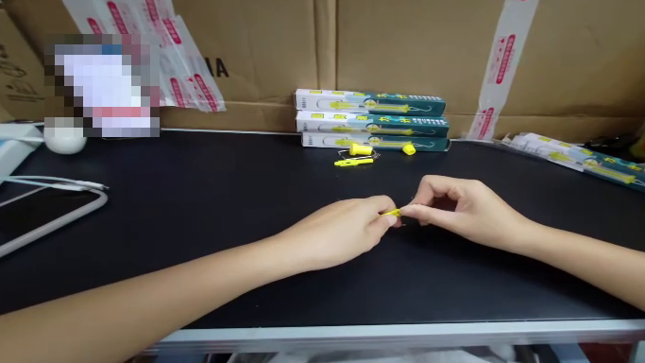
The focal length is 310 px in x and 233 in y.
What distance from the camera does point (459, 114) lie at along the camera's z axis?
48.1 cm

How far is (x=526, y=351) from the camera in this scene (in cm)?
41.0

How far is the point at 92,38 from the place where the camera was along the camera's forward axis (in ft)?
1.389

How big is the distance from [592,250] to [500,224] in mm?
74

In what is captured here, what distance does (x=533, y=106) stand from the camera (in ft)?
1.521

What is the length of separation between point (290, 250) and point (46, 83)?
499 millimetres

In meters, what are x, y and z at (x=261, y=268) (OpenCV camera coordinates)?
(-0.039, 0.075, 0.207)

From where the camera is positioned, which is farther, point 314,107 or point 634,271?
point 314,107

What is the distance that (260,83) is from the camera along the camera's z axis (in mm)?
466

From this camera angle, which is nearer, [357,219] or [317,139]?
[357,219]

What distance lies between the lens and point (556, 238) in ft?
0.750

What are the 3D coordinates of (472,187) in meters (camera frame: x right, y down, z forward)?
(0.130, 0.007, 0.250)

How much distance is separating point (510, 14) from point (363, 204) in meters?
0.387

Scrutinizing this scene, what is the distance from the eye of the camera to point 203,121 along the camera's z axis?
20.31 inches

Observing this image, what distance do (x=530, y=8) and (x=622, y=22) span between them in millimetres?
131

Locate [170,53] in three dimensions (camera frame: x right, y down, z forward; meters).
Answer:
(-0.198, -0.224, 0.446)

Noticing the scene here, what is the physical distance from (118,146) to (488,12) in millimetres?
559

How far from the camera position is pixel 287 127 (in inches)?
20.29

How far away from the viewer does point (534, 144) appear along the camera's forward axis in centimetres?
45.3

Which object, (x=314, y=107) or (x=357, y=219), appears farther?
(x=314, y=107)

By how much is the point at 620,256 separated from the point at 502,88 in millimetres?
355
